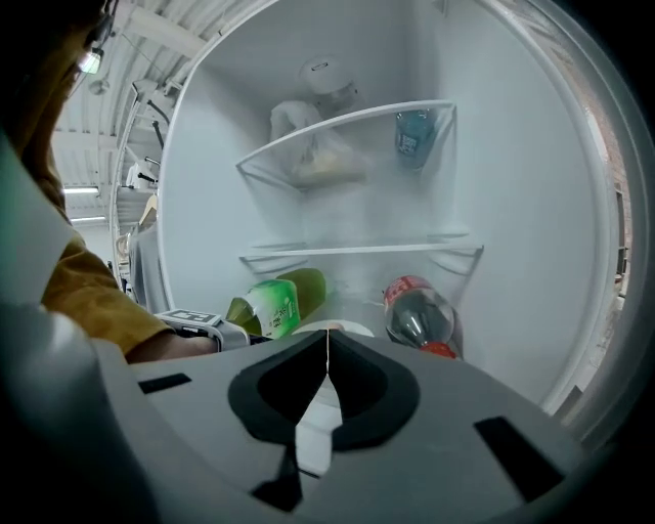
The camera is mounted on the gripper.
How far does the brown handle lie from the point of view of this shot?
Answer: not visible
Locate a plastic bag with one point.
Answer: (308, 155)
Give a pixel on the blue bottle, and its distance along the optical axis in mm.
Answer: (415, 134), 218 mm
